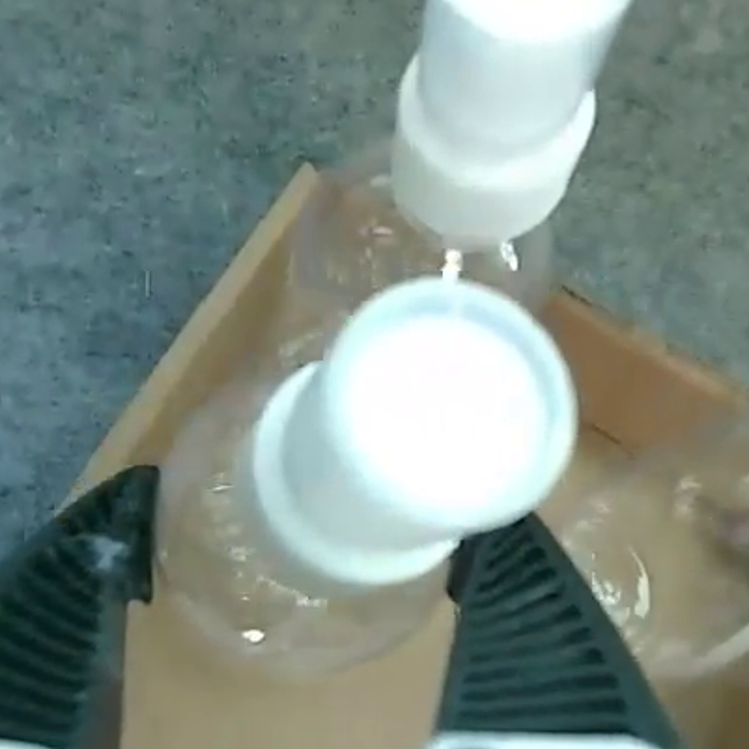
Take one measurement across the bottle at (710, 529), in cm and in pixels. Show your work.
Actual size ≈ 4.0 cm
Edges: (710, 428), (710, 673)
Size in pixels = 673 − 428 = 245 px
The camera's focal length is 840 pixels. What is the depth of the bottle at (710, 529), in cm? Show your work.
Depth = focal length × actual size / size in pixels = 840 × 4.0 / 245 = 13.7 cm
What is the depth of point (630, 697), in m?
0.08
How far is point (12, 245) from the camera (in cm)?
21.6
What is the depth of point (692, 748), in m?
0.19
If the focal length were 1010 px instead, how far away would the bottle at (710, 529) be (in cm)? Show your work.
Depth = focal length × actual size / size in pixels = 1010 × 4.0 / 245 = 16.5 cm
